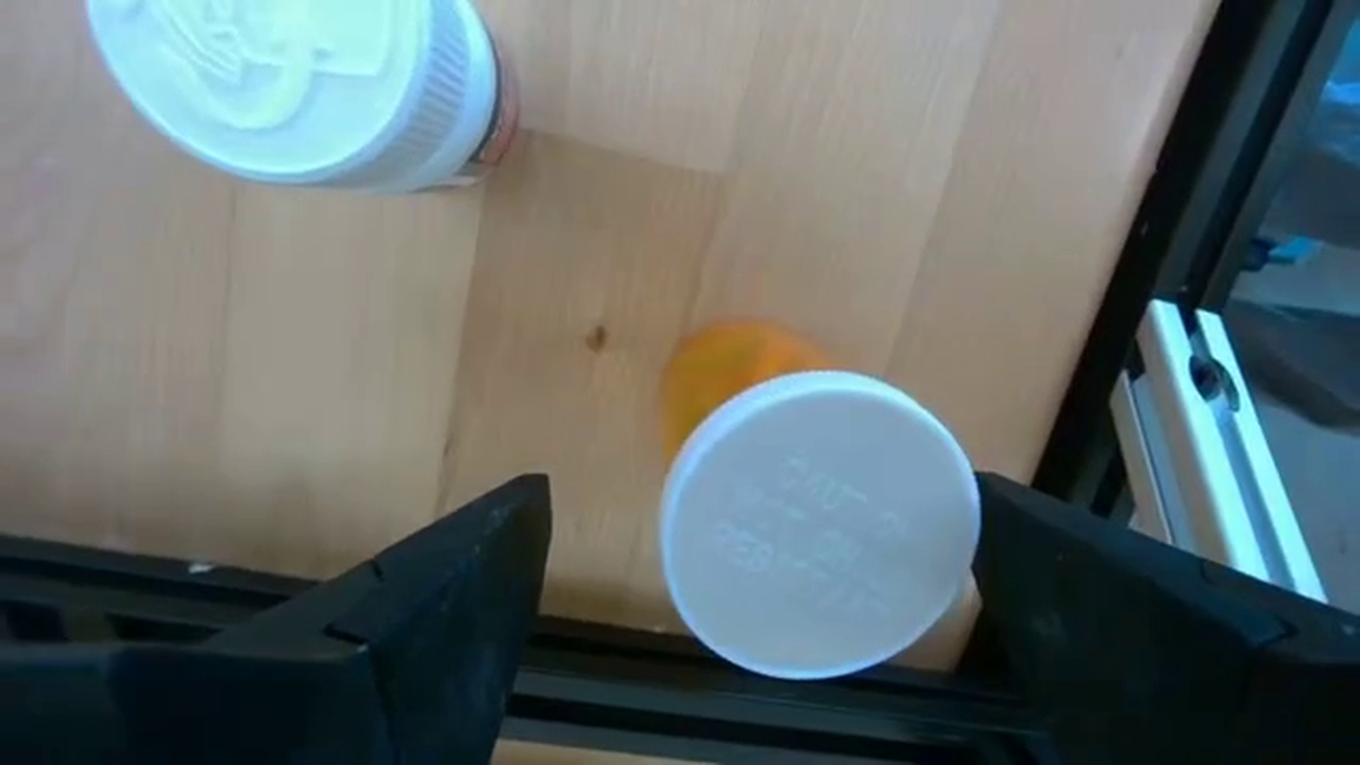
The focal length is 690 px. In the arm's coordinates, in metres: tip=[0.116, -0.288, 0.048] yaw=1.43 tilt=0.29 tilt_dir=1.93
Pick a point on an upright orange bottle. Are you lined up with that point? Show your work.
Upright orange bottle: at (819, 547)
Spot straight below the gripper: (748, 508)
Error right in the image: about 0.004 m
Error up in the image: about 0.002 m
Image right, in the arm's axes = (cos(yaw), sin(yaw)) = (cos(1.43), sin(1.43)) = (0.140, 0.990)
Image up, in the arm's axes = (-sin(yaw), cos(yaw)) = (-0.990, 0.140)
Move = error right * image right + error up * image up = 0.004 * (0.140, 0.990) + 0.002 * (-0.990, 0.140) = (-0.001, 0.004) m
New position = tip + move = (0.116, -0.288) + (-0.001, 0.004) = (0.115, -0.284) m
Distance to move = sqrt((-0.001)^2 + 0.004^2) = 0.004 m
Lined up (within 0.02 m)? 0.004 < 0.02, so yes
